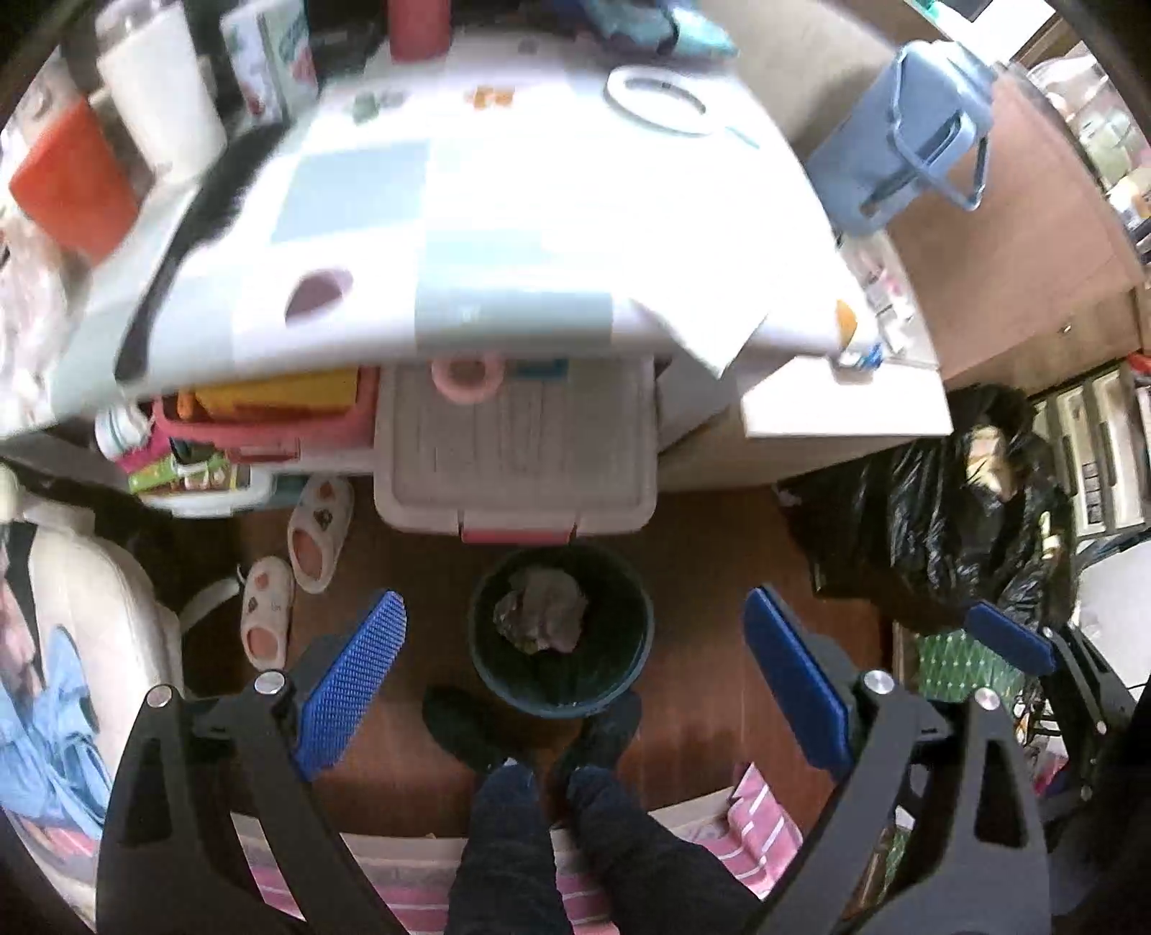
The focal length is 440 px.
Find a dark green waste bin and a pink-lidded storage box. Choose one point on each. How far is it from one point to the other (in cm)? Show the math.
Dark green waste bin: pixel (562, 634), depth ≈ 80.3 cm
Pink-lidded storage box: pixel (519, 454), depth ≈ 39.4 cm
Gap across the image ≈ 32.9 cm
Depth gap = 80.3 − 39.4 = 40.9 cm
Total distance = √(gap across the image² + depth gap²) = √(32.9² + 40.9²) = 52.5 cm
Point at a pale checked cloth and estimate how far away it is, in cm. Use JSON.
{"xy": [504, 216], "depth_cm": 21.7}
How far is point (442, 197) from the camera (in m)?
0.214
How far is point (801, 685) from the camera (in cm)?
7.6
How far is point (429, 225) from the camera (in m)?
0.208
